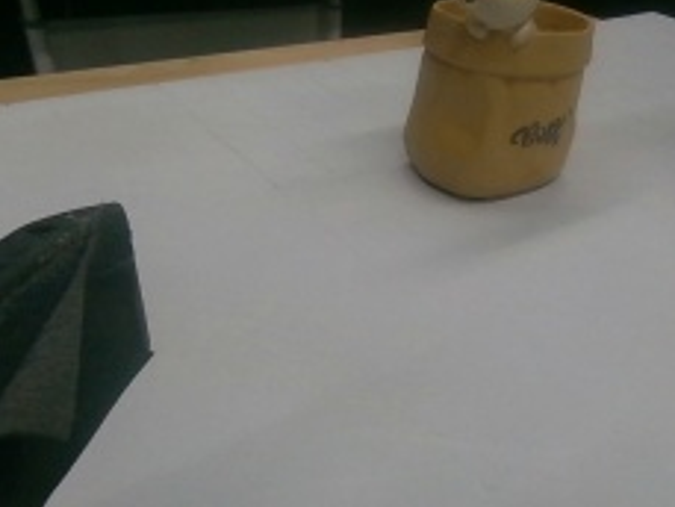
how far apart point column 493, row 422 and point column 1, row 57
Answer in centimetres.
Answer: 164.7 centimetres
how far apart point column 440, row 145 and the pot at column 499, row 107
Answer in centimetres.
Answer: 3.3 centimetres
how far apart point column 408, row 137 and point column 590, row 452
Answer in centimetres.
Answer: 18.2 centimetres
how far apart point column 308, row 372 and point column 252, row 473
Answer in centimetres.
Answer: 3.9 centimetres
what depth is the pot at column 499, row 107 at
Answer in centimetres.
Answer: 27.1 centimetres
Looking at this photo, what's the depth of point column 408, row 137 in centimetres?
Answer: 31.1 centimetres
